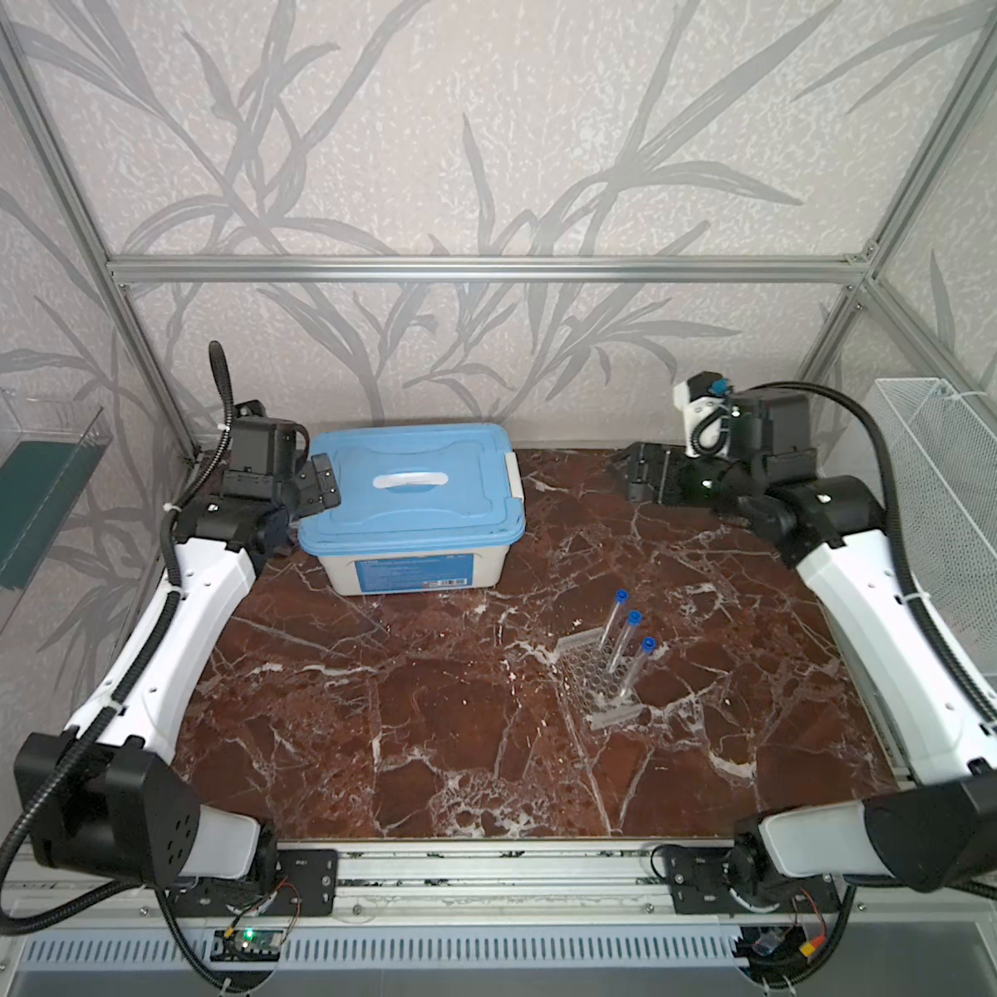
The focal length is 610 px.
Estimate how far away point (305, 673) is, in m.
0.933
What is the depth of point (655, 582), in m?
1.042
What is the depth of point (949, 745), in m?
0.412
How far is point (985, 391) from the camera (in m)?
0.785
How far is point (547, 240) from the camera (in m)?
0.954
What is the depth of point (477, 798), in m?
0.821
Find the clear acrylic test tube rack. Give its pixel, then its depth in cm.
(610, 699), 89.9 cm
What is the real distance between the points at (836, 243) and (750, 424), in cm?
60.7
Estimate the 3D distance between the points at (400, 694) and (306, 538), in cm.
27.3
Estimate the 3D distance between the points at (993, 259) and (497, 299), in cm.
66.5
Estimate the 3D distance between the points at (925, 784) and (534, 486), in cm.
79.9
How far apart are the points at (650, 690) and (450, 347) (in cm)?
66.8
